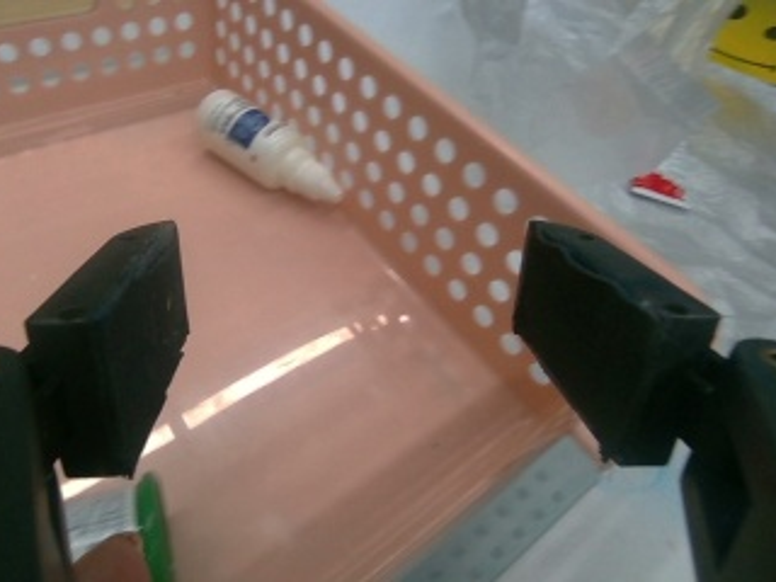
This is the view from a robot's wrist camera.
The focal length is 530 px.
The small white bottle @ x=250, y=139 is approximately 3 centimetres in width.
